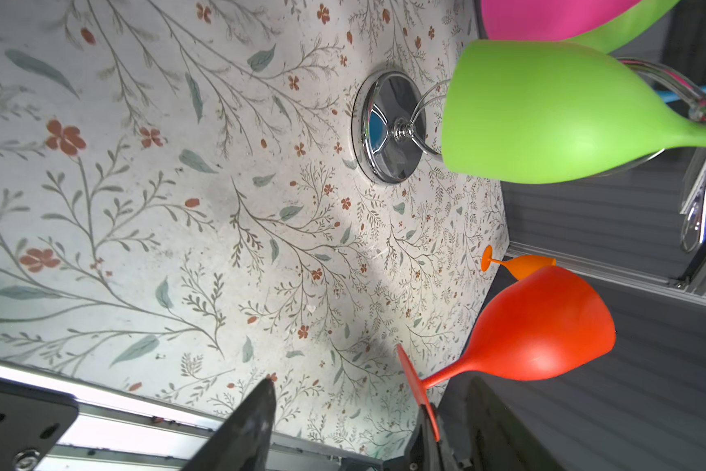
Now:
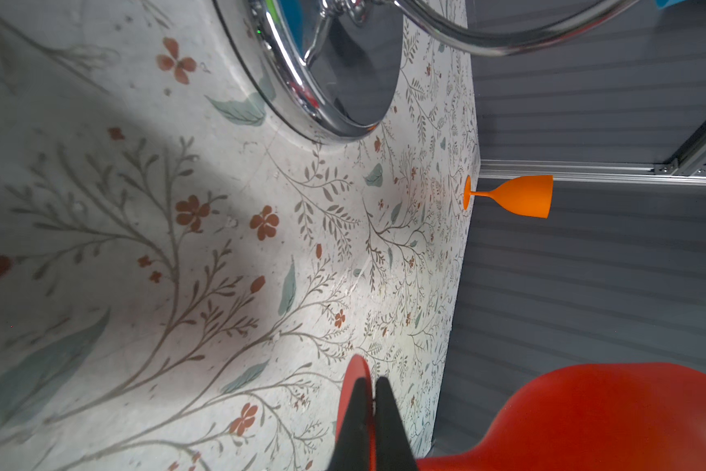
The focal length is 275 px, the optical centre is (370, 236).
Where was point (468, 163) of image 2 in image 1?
[490, 235]
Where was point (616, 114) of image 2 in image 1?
[621, 225]
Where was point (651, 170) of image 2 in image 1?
[666, 283]
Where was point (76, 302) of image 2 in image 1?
[300, 199]
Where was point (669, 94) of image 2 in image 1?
[660, 217]
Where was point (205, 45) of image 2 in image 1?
[345, 144]
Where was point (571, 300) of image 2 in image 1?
[572, 380]
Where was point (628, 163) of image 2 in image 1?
[645, 272]
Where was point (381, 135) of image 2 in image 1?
[407, 189]
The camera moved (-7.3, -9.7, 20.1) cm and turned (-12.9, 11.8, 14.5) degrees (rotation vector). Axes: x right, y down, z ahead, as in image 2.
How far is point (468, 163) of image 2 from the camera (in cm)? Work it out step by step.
In image 1: (490, 235)
Lens distortion: small
Corrected for the turn = (490, 235) rotated by (12.9, -11.8, -14.5) degrees = (419, 152)
Disparity in x = 419 - 468 = -49 px
Pixels from centre = 419 - 370 = 49 px
Depth = (focal length * move right - pixels from centre * move ahead) / disparity = (275 * (-7.3) - 49 * 20.1) / (-49) = (-2007.5 - 984.9) / (-49) = -2992.4 / (-49) = 61.1 cm
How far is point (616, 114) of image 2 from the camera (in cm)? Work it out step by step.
In image 1: (621, 225)
Lens distortion: small, but non-square pixels can throw off triangulation
Depth by eye ~ 58.1 cm
